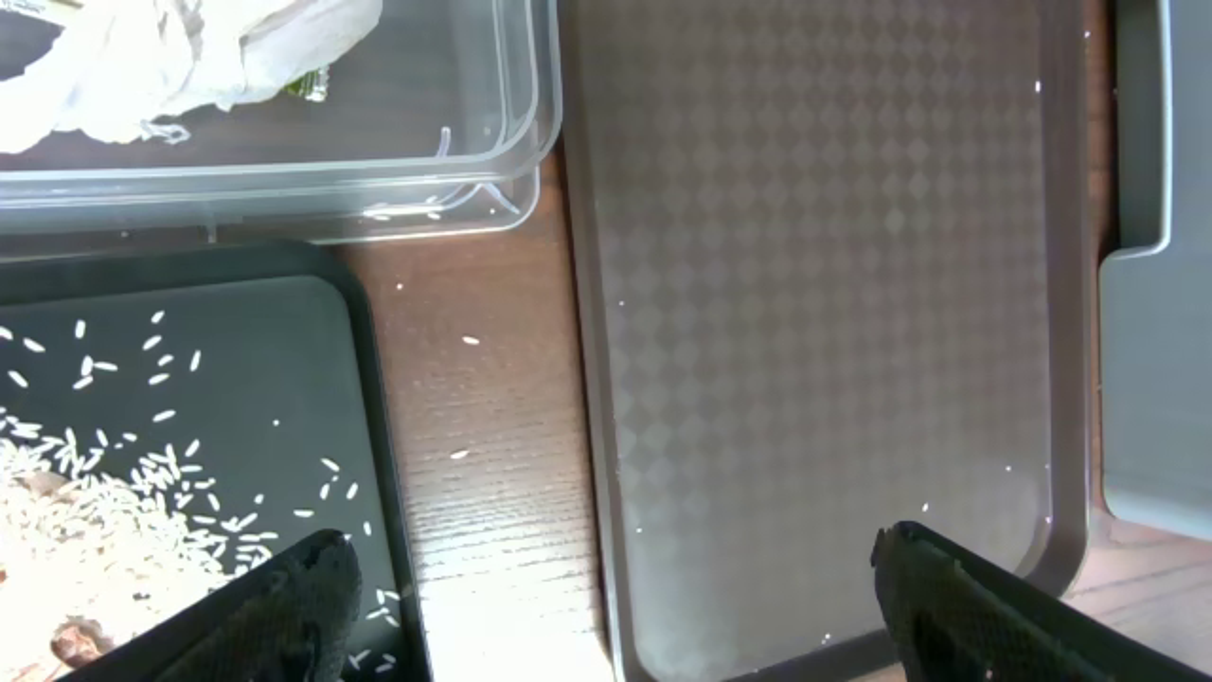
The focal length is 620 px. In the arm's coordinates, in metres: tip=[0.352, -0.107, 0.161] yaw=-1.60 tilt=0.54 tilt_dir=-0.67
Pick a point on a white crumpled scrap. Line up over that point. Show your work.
White crumpled scrap: pixel (154, 55)
Where the gripper would land: (469, 409)
Offset right in the picture: about -0.095 m
Offset up in the picture: about 0.112 m
Picture right, in the arm's axes = (cos(yaw), sin(yaw)) = (cos(-1.60), sin(-1.60)) = (-0.029, -1.000)
Picture up, in the arm's axes = (-sin(yaw), cos(yaw)) = (1.000, -0.029)
Move = offset right * picture right + offset up * picture up = -0.095 * (-0.029, -1.000) + 0.112 * (1.000, -0.029) = (0.115, 0.092) m
Target = tip + move = (0.352, -0.107) + (0.115, 0.092) = (0.467, -0.015) m
Length of the move = sqrt(0.115^2 + 0.092^2) = 0.147 m
Lined up before moving (within 0.02 m)? 0.147 >= 0.02, so no
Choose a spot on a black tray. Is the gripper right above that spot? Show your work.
Black tray: pixel (285, 324)
Where the gripper would land: (469, 409)
Offset right in the picture: about -0.068 m
Offset up in the picture: about 0.035 m
Picture right, in the arm's axes = (cos(yaw), sin(yaw)) = (cos(-1.60), sin(-1.60)) = (-0.029, -1.000)
Picture up, in the arm's axes = (-sin(yaw), cos(yaw)) = (1.000, -0.029)
Move = offset right * picture right + offset up * picture up = -0.068 * (-0.029, -1.000) + 0.035 * (1.000, -0.029) = (0.037, 0.067) m
Target = tip + move = (0.352, -0.107) + (0.037, 0.067) = (0.389, -0.040) m
Length of the move = sqrt(0.037^2 + 0.067^2) = 0.077 m
Lined up (within 0.02 m)? 0.077 >= 0.02, so no
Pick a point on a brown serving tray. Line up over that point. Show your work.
Brown serving tray: pixel (815, 285)
Where the gripper would land: (469, 409)
Offset right in the picture: about 0.166 m
Offset up in the picture: about 0.057 m
Picture right, in the arm's axes = (cos(yaw), sin(yaw)) = (cos(-1.60), sin(-1.60)) = (-0.029, -1.000)
Picture up, in the arm's axes = (-sin(yaw), cos(yaw)) = (1.000, -0.029)
Move = offset right * picture right + offset up * picture up = 0.166 * (-0.029, -1.000) + 0.057 * (1.000, -0.029) = (0.052, -0.168) m
Target = tip + move = (0.352, -0.107) + (0.052, -0.168) = (0.404, -0.275) m
Length of the move = sqrt(0.052^2 + (-0.168)^2) = 0.176 m
Lined up before moving (within 0.02 m)? 0.176 >= 0.02, so no
